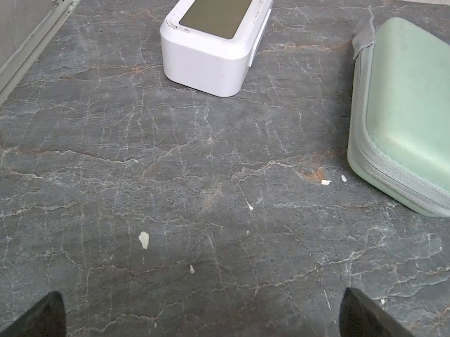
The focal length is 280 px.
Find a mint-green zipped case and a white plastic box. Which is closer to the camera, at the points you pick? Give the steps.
Mint-green zipped case: at (420, 111), depth: about 17.3 cm
White plastic box: at (206, 60), depth: about 22.1 cm
Compare the depths: 17.3 < 22.1
Closer to the camera: mint-green zipped case
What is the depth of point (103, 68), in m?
0.263
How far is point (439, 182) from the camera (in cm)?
15.8
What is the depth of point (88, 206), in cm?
18.3
